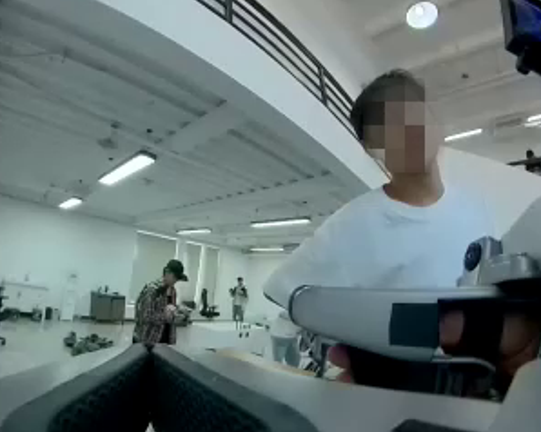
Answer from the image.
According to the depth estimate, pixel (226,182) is 4.10 m from the camera.
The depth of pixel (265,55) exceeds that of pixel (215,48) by 0.45 m.
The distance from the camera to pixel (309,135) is 2.36 m.
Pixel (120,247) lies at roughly 5.20 m from the camera.
